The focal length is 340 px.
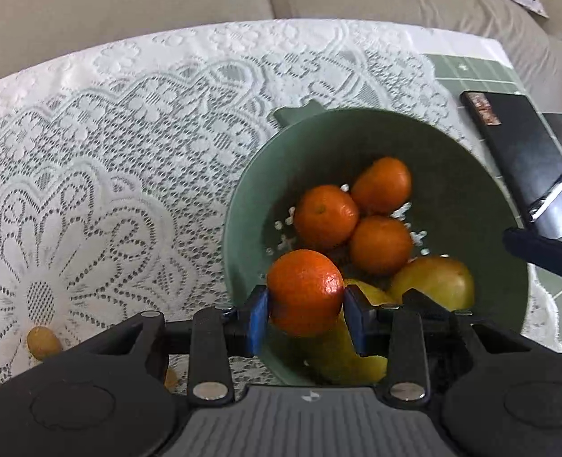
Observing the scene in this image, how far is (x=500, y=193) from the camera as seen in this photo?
0.658ft

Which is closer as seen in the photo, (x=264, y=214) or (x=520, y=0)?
(x=264, y=214)

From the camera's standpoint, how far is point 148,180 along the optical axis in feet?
0.85

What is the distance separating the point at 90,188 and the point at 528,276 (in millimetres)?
341

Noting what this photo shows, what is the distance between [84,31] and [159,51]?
142mm

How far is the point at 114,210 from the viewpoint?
0.810 ft

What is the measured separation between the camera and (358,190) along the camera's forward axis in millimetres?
231

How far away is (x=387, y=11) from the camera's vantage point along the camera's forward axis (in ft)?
1.39

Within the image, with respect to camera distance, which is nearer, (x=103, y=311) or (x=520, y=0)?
(x=103, y=311)

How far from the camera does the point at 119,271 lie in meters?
0.23

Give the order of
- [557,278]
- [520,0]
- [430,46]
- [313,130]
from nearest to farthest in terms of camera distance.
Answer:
[313,130] < [557,278] < [430,46] < [520,0]

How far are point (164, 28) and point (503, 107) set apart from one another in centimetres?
44.2

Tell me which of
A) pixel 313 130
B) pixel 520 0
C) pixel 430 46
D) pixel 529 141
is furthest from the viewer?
pixel 520 0

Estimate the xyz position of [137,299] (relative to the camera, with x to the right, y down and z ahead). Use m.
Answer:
(-0.105, 0.052, 0.226)

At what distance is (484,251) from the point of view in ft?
0.71

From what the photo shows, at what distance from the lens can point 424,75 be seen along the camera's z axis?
354 mm

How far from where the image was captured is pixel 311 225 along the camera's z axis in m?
0.23

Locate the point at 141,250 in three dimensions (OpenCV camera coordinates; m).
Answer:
(-0.105, 0.017, 0.238)

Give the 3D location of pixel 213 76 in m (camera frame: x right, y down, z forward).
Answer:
(-0.070, -0.151, 0.308)

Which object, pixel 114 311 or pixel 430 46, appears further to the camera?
pixel 430 46

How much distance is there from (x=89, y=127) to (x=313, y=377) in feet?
0.94

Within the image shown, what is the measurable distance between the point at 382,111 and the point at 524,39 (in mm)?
661

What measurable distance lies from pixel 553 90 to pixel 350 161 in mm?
886
